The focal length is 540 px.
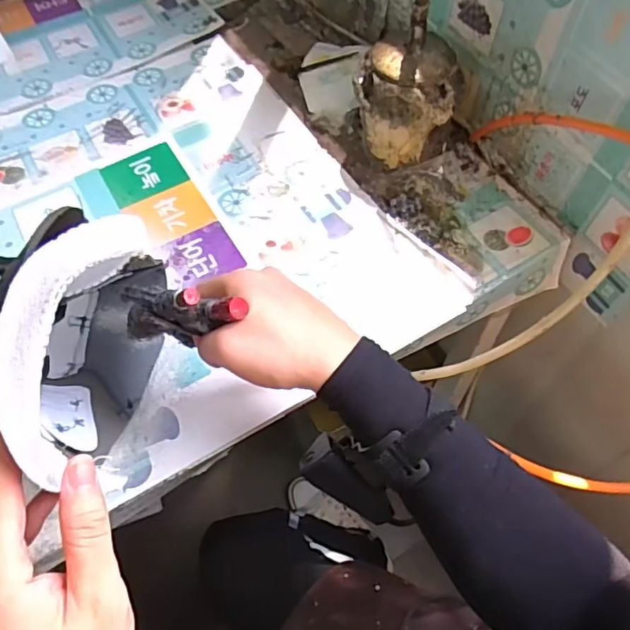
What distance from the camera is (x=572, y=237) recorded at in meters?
0.58

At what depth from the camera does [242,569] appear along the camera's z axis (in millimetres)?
704

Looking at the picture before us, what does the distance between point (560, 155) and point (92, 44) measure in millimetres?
649

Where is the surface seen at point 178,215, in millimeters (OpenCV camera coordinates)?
(-151, -110, 599)

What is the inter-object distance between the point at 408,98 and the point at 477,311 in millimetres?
232

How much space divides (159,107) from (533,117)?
1.462 ft

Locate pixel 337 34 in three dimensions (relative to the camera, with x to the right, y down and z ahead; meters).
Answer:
(0.031, -0.392, 0.759)

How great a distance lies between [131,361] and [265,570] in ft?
1.23

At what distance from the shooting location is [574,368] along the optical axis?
2.327 feet

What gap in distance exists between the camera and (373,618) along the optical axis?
0.57 m

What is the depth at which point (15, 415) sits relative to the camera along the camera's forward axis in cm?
23.9

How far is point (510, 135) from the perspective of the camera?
1.985 feet

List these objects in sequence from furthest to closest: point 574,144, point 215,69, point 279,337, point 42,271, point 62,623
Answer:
point 215,69, point 574,144, point 279,337, point 42,271, point 62,623

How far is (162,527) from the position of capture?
112.9 centimetres

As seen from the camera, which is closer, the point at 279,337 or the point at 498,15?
the point at 279,337

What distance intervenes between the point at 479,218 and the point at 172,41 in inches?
19.73

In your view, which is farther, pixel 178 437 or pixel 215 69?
pixel 215 69

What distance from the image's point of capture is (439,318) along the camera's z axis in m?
0.53

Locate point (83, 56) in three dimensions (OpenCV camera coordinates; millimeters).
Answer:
(-325, -362, 761)

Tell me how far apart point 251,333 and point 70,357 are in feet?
0.77

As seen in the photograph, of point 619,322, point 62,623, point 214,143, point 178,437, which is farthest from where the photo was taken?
point 214,143

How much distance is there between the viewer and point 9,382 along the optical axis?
240mm
